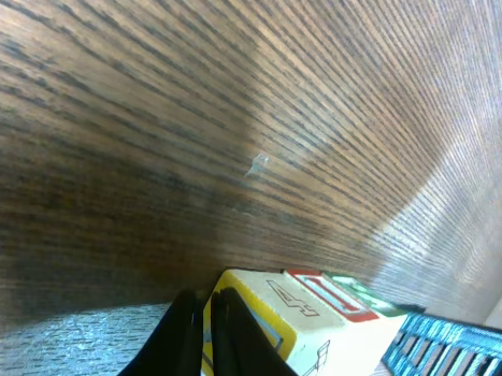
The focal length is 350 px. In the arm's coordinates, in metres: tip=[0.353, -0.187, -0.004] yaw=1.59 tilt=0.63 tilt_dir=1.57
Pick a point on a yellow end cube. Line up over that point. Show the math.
Yellow end cube: at (270, 311)
Spot straight below the gripper: (189, 286)
Gap right in the picture ≈ 0.012 m
Gap up in the picture ≈ 0.001 m
Picture right, in the arm's axes = (cos(yaw), sin(yaw)) = (cos(1.59), sin(1.59)) = (-0.019, 1.000)
Picture up, in the arm's axes = (-sin(yaw), cos(yaw)) = (-1.000, -0.019)
Move = gap right · picture right + gap up · picture up = 0.012 · (-0.019, 1.000) + 0.001 · (-1.000, -0.019) = (-0.001, 0.012) m
Goal = tip + move = (0.353, -0.187) + (-0.001, 0.012) = (0.352, -0.175) m
Distance to move = √((-0.001)² + 0.012²) = 0.012 m
Already lined up (within 0.02 m)? 0.012 < 0.02, so yes
